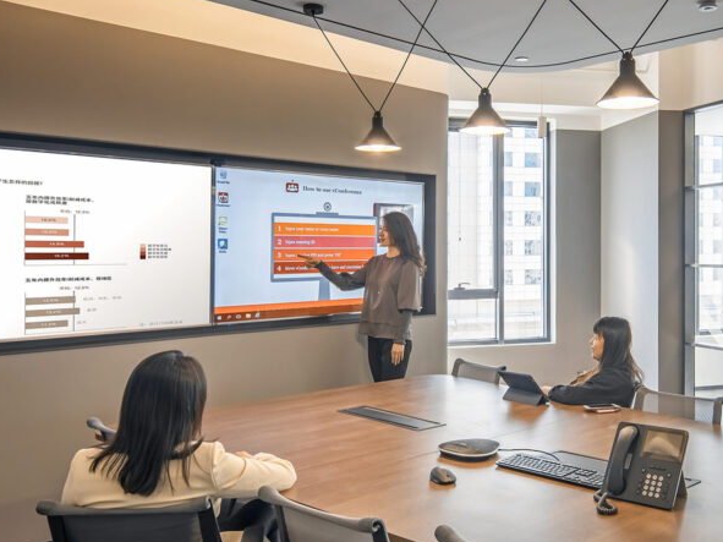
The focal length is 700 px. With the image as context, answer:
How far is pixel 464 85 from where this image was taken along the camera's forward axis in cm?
650

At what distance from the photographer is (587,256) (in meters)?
7.26

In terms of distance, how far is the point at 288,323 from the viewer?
197 inches

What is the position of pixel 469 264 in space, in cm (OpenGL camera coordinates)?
(113, 6, -719)

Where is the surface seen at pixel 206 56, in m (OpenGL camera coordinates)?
(-0.91, 1.31, -4.58)

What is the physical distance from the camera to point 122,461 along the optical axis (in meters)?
2.26

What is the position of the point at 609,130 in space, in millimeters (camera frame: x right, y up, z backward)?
(2638, 1501, -7082)

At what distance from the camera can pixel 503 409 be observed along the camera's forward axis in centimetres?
329

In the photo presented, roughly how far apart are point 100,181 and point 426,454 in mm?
2603

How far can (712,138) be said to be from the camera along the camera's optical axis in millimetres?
5836

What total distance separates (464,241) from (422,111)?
6.24 feet

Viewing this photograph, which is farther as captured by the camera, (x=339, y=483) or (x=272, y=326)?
(x=272, y=326)

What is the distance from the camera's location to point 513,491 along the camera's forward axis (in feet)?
7.06

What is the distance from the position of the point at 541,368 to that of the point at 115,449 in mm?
5558

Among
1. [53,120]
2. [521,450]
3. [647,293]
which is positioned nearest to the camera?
[521,450]

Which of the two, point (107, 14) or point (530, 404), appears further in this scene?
point (107, 14)

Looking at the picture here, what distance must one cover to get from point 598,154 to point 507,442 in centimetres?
535

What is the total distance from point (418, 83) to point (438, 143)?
0.50m

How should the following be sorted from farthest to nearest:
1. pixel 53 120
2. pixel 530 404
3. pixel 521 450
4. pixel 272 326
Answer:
pixel 272 326 → pixel 53 120 → pixel 530 404 → pixel 521 450

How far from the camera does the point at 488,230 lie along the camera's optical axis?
285 inches

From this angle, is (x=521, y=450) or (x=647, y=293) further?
(x=647, y=293)

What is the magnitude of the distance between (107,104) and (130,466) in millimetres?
2613

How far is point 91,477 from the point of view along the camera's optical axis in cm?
226
